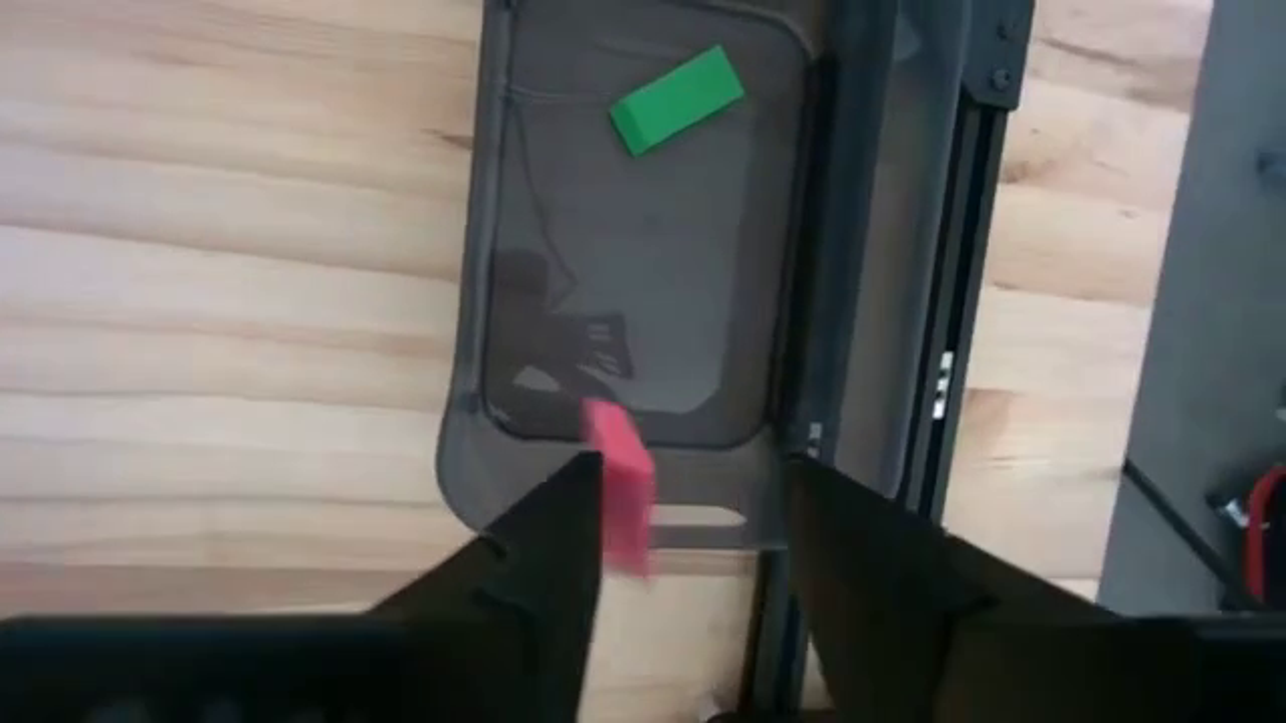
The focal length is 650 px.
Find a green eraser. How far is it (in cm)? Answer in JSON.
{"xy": [676, 99], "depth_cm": 24.5}
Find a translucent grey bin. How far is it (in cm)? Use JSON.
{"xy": [601, 262], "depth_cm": 24.9}
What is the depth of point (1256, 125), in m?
1.343
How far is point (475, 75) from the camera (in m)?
0.240
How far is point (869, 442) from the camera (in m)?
0.237
